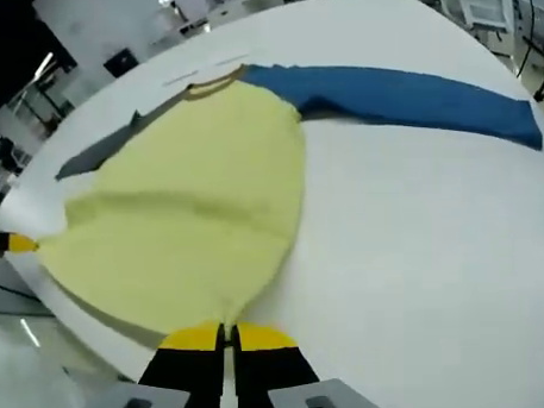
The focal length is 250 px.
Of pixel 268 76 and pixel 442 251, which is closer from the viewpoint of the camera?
pixel 442 251

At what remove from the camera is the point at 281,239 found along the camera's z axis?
0.18m

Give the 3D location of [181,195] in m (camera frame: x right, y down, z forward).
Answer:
(-0.087, -0.008, 0.233)

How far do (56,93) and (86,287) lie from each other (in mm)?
5078

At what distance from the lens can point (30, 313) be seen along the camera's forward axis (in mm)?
213

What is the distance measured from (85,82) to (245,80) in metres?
2.18

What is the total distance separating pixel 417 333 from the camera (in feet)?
0.36

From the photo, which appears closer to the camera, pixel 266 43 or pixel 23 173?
pixel 266 43

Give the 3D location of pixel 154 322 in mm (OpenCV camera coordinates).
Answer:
(-84, 89, 156)

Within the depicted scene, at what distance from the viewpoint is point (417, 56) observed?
0.28 meters

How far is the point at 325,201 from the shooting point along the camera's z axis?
188 mm

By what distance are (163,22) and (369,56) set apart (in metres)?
2.71

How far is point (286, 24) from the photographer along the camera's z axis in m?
0.57

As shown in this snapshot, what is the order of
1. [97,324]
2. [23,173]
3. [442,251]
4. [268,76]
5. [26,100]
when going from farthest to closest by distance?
[26,100], [23,173], [268,76], [97,324], [442,251]

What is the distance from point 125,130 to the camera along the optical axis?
46.0cm

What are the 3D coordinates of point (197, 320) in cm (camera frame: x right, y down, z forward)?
(-4.7, 7.6, 14.6)

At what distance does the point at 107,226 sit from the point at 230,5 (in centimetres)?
244.0

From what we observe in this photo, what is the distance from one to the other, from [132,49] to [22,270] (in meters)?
3.11

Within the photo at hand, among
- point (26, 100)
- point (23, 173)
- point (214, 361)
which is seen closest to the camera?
point (214, 361)

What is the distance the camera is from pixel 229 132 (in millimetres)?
287

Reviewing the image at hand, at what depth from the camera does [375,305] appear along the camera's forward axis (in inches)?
5.15

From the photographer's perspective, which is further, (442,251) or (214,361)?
(442,251)

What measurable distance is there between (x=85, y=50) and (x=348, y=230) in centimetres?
379.5
